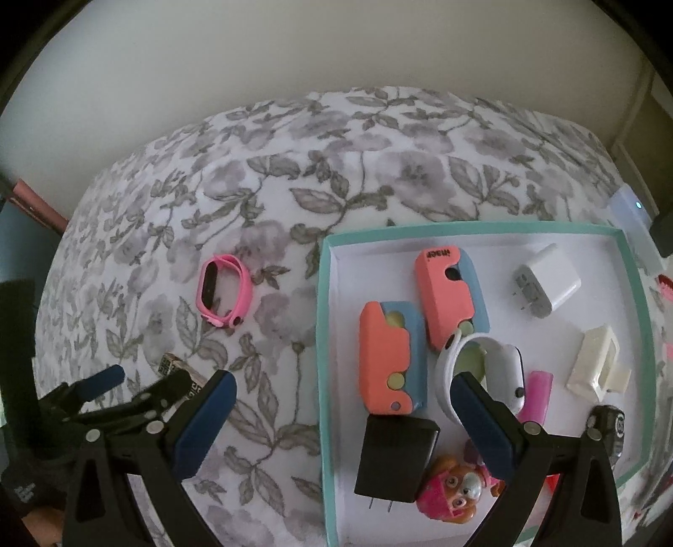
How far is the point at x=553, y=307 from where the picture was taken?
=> 5.2in
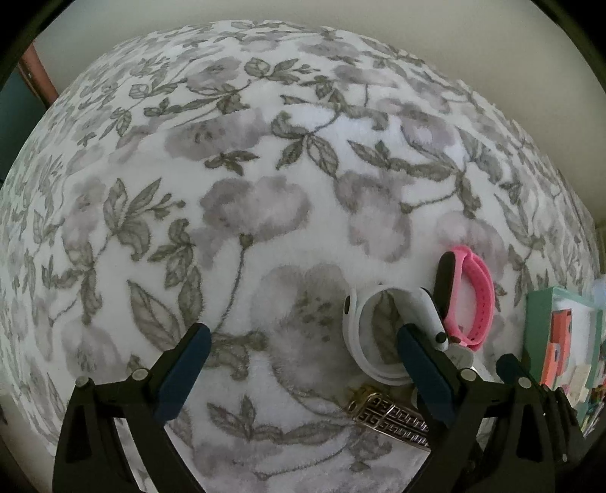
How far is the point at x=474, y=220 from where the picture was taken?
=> 5.6in
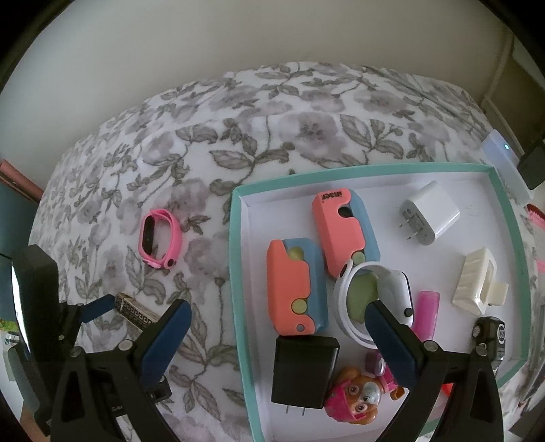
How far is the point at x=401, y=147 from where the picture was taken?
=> 7.2in
